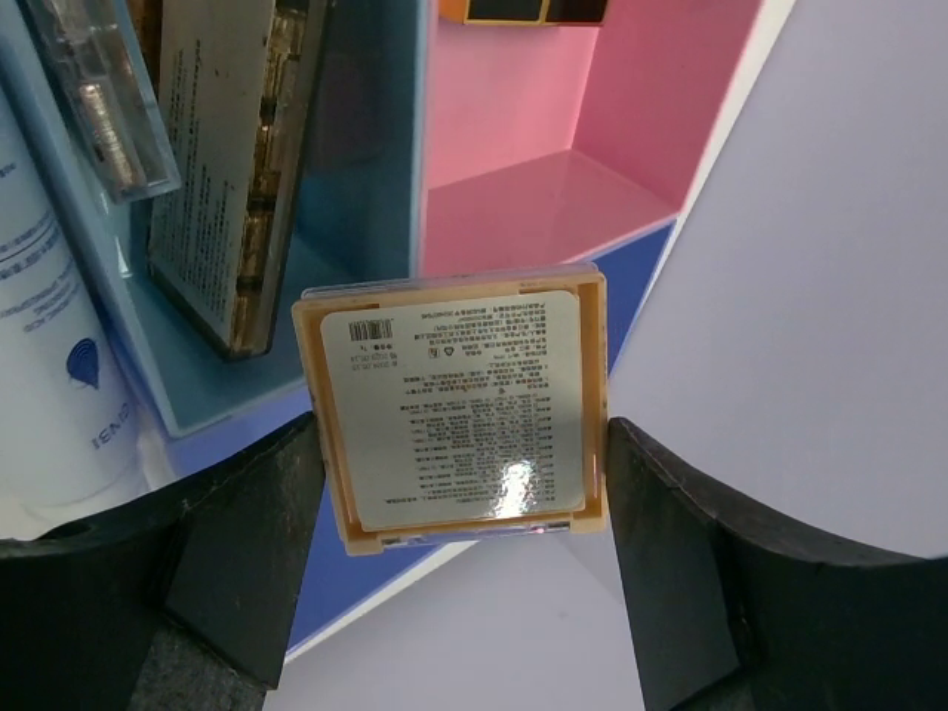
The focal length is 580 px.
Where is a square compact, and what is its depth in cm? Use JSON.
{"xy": [451, 408], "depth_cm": 13.6}
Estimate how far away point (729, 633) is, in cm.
7.0
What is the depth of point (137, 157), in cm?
10.1
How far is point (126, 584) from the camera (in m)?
0.067
